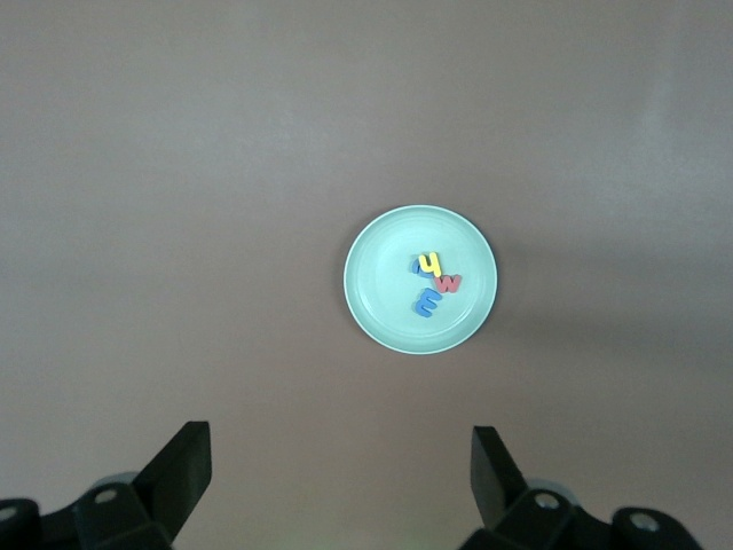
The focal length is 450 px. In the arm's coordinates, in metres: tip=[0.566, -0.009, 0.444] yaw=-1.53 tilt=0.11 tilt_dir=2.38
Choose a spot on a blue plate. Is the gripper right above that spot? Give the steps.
Blue plate: pixel (383, 289)
Spot straight below the gripper: (387, 272)
Gap right in the image ≈ -0.006 m
Gap up in the image ≈ -0.023 m
Image right, in the arm's axes = (cos(yaw), sin(yaw)) = (cos(-1.53), sin(-1.53)) = (0.041, -0.999)
Image up, in the arm's axes = (-sin(yaw), cos(yaw)) = (0.999, 0.041)
Move = gap right × image right + gap up × image up = -0.006 × (0.041, -0.999) + (-0.023) × (0.999, 0.041) = (-0.023, 0.005) m
Goal = tip + move = (0.566, -0.009) + (-0.023, 0.005) = (0.543, -0.004) m
Distance to move = √((-0.023)² + 0.005²) = 0.024 m
Lined up (within 0.02 m)? 0.024 ≥ 0.02, so no
